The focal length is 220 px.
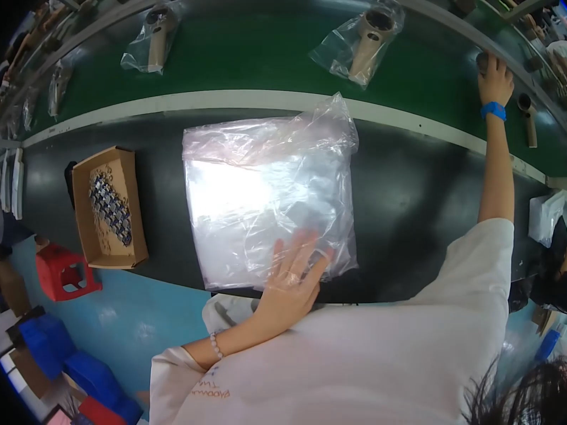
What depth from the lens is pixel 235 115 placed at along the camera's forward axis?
304 millimetres

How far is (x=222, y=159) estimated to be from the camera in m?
0.298

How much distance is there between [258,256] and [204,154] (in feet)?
0.575

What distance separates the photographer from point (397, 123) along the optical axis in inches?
11.83

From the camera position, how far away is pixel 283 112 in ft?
0.990

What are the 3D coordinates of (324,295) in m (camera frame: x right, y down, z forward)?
(0.069, 0.144, 0.352)

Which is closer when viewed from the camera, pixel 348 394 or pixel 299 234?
pixel 348 394

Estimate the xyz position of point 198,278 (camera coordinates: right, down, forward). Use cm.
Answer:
(-14.8, 11.4, 34.5)

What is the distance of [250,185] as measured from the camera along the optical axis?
1.032 feet

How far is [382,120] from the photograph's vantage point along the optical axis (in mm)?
304

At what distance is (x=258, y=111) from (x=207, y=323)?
0.504m

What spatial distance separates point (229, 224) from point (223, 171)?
79 millimetres

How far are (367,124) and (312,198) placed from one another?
0.152 metres

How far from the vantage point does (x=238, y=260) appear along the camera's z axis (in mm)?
330

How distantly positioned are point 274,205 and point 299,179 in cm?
5.2

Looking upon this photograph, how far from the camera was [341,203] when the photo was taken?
31.5cm

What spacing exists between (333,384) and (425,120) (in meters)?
0.415

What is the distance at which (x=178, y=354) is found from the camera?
0.285m

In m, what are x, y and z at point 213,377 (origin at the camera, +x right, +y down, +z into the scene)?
(-0.092, 0.207, 0.204)
